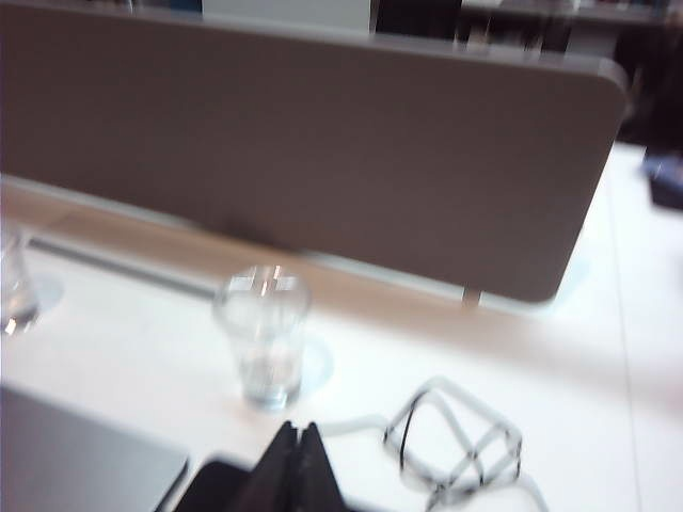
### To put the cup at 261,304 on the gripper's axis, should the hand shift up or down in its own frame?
down

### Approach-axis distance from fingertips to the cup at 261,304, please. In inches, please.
12.1

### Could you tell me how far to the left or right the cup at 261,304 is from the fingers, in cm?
left: 8.0

